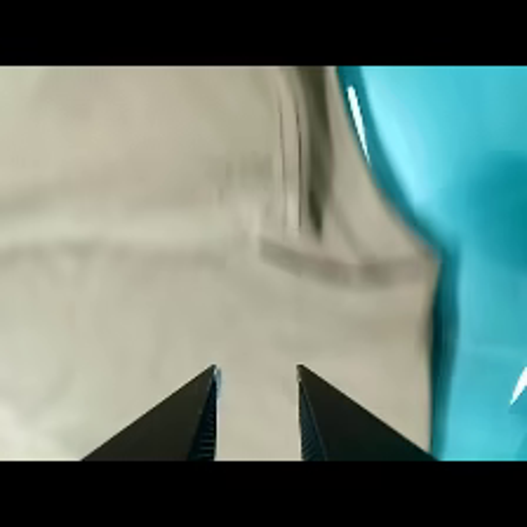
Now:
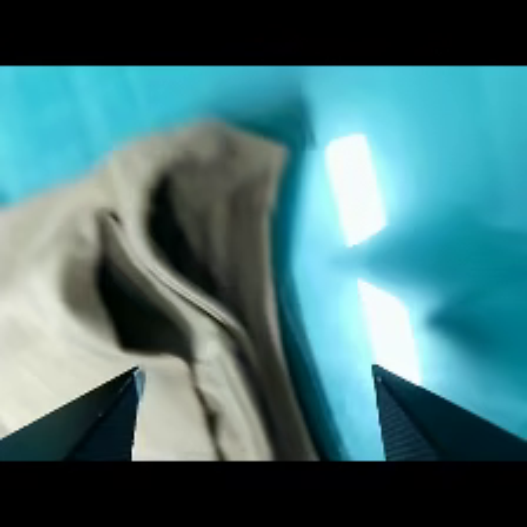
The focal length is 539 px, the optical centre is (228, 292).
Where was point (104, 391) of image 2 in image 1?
on the gripper
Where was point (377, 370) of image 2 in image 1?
on the gripper
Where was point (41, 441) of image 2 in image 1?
on the gripper
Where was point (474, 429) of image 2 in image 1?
on the gripper
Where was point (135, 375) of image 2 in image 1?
on the gripper
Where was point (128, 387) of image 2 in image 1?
on the gripper
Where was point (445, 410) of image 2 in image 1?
on the gripper
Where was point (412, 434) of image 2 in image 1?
on the gripper
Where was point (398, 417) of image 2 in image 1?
on the gripper
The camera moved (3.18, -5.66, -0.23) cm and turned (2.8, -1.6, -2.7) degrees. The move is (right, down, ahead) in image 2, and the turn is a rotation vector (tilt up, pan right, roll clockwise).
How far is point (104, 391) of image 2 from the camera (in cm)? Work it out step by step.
Match in image 1: it moves with the camera, so can't triangulate
Depth by eye: about 17.3 cm
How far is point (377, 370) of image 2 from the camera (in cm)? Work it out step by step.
Match in image 1: it moves with the camera, so can't triangulate
Depth by eye: about 18.9 cm
